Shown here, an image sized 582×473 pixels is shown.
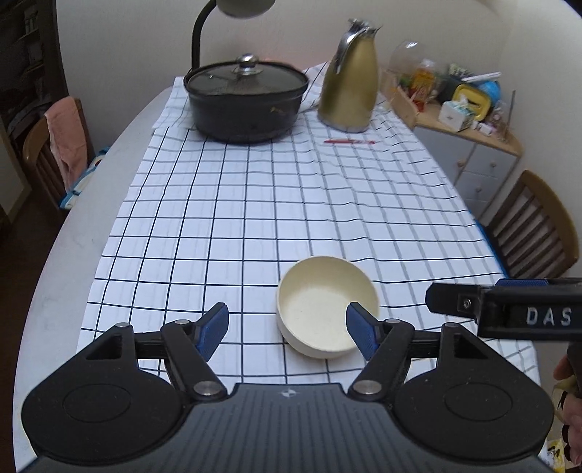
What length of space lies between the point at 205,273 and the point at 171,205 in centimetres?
14.4

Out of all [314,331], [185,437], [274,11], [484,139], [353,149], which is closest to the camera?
[185,437]

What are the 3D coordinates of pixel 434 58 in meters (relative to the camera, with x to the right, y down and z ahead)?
(0.575, -0.719, 0.767)

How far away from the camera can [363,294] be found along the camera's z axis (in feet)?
0.98

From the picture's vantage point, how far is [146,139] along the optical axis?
1.730 feet

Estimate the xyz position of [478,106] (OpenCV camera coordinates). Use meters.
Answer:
(0.740, -0.529, 0.765)

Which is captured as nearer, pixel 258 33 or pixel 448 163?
pixel 258 33

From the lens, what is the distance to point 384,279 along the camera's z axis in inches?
14.36

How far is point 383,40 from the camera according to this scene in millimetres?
735

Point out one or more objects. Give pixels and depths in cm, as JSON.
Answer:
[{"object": "cream bowl", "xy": [325, 309], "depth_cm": 32.7}, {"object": "black lidded pot", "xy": [245, 99], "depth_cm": 43.3}, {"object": "gold jug", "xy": [349, 82], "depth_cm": 53.3}, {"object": "red pen", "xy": [349, 141], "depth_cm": 59.2}]

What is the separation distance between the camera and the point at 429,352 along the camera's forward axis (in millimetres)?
85

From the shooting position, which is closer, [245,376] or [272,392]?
[272,392]

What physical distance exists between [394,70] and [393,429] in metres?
1.04

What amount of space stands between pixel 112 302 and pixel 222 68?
0.52 m

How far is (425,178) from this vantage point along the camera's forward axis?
21.16 inches

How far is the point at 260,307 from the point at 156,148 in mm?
400

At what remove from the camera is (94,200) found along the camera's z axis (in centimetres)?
40.1

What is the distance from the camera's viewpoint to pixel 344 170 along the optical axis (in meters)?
0.52
